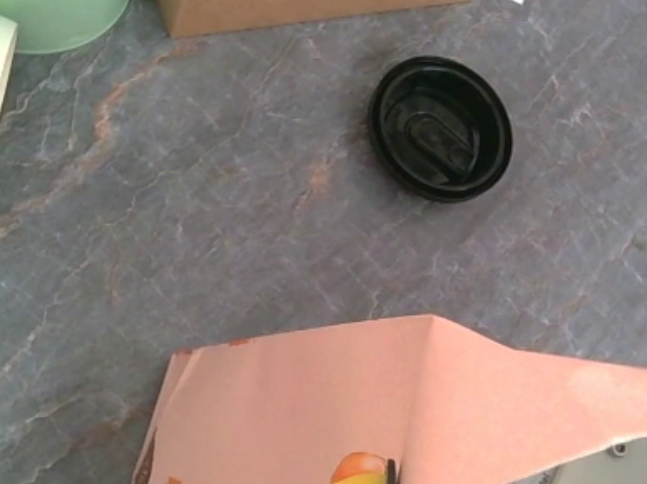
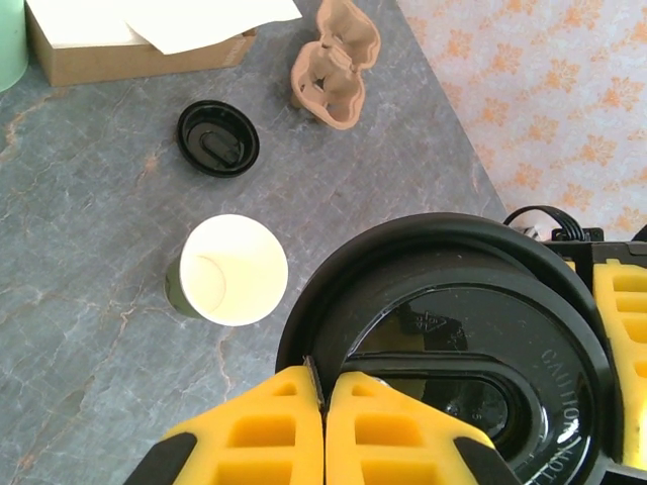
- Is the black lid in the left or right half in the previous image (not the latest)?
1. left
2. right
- 2. right
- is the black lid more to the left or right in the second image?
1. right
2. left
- 2. left
